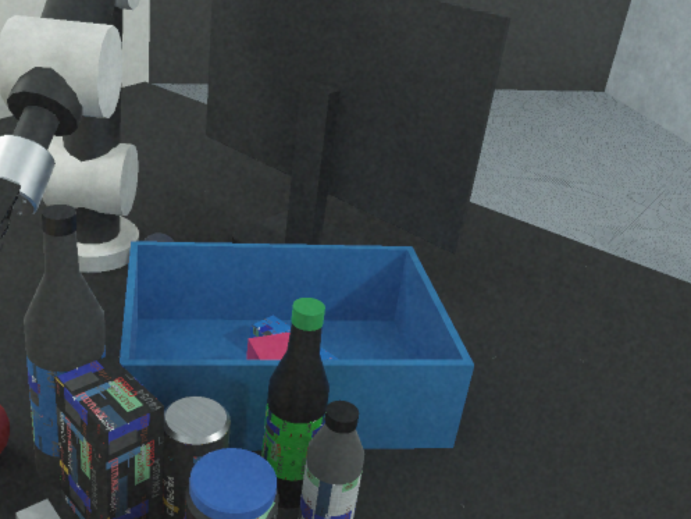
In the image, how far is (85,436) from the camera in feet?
2.301

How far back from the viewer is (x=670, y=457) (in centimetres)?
98.6

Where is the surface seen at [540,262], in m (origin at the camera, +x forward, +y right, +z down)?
(1.368, 0.322, 0.004)

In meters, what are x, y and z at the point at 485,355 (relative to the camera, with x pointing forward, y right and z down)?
(1.114, 0.189, 0.130)

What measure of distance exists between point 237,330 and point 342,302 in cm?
15.3

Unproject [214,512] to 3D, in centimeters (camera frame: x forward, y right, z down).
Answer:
(62.9, -10.4, 20.1)

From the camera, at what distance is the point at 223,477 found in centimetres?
65.4

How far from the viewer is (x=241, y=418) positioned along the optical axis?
86.5cm

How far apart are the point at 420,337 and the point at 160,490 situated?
0.409 meters

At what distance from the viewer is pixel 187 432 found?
0.729 metres

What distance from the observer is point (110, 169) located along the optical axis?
3.609ft

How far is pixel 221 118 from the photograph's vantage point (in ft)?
4.389

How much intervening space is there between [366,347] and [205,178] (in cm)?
56.9

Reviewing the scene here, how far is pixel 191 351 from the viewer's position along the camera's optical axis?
3.364 feet

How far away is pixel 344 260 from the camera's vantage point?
108.4 cm
